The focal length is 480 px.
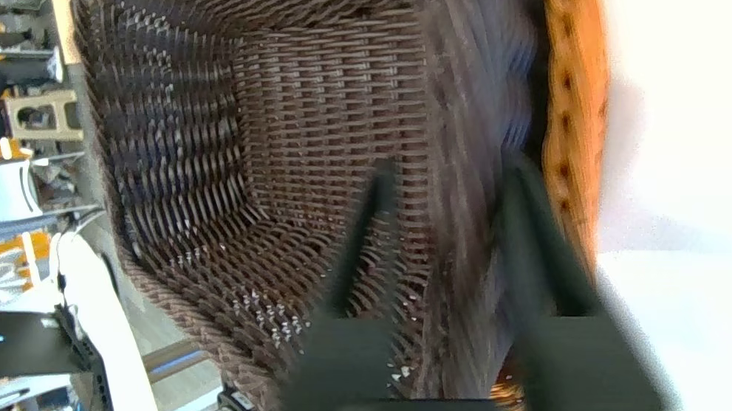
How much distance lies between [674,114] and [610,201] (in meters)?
0.05

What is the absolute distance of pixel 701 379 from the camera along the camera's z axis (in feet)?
0.72

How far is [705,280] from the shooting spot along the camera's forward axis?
0.685 feet

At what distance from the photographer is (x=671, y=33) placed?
0.20m

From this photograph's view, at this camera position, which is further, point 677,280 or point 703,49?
point 677,280

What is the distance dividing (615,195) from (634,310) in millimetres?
60

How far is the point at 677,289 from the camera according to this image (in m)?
0.22

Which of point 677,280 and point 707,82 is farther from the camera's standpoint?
point 677,280

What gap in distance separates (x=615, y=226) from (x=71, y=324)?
1.30 metres

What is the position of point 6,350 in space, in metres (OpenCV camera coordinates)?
(-0.769, 0.311, 1.086)

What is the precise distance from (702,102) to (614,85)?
1.52 inches

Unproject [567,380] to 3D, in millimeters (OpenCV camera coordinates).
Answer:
(31, 27, 72)

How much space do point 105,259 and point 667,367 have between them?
3.337 ft

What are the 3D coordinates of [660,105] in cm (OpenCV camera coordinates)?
(13.6, -4.6, 20.8)

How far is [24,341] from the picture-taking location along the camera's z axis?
1136 mm

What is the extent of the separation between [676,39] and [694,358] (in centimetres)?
14.9

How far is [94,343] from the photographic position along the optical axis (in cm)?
113.3

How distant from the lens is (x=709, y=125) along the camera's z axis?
195 mm

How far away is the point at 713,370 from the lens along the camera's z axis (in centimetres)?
21.4

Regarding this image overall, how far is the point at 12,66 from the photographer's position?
12.451ft
